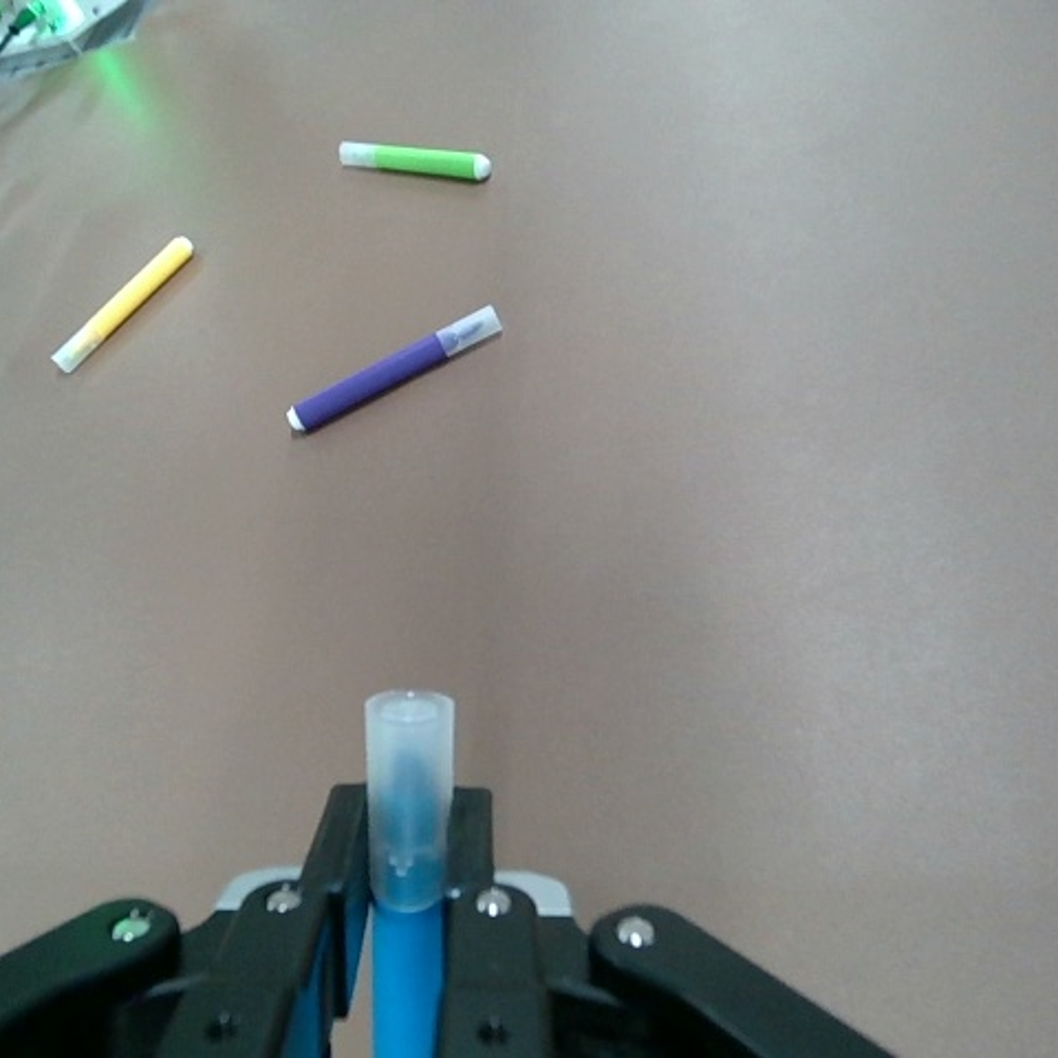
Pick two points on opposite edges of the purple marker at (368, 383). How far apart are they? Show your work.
True span: about 13.2 cm
Endpoints: (289, 424), (497, 317)
Span in pixels = sqrt((497 - 289)^2 + (424 - 317)^2) = 234 px
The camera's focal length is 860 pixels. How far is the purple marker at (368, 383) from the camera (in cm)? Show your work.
Distance = focal length * true span / span in pixels = 860 * 13.2 / 234 = 48.5 cm
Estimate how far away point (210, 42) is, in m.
0.84
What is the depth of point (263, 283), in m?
0.59
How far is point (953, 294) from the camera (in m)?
0.40
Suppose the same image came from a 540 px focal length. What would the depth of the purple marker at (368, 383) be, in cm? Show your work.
Distance = focal length * true span / span in pixels = 540 * 13.2 / 234 = 30.5 cm
